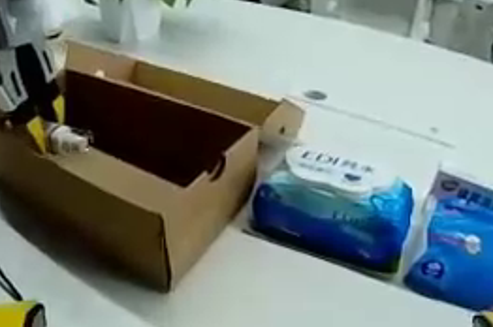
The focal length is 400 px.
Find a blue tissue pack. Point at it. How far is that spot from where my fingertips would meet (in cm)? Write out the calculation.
Where the fingertips would meet: at (291, 292), depth ≈ 12.8 cm
Blue tissue pack: at (333, 205), depth ≈ 34.9 cm
Ahead = object depth − fingertip depth = 34.9 − 12.8 = 22.1 cm
Right of the fingertips ≈ 5.7 cm
Down from the fingertips ≈ 1.2 cm
Total distance = √(ahead² + right² + down²) = √(22.1² + 5.7² + 1.2²) = 22.9 cm
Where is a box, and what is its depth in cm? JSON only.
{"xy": [166, 173], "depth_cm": 44.6}
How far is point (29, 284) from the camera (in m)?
0.29
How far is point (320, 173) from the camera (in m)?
0.36
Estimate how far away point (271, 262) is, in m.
0.35
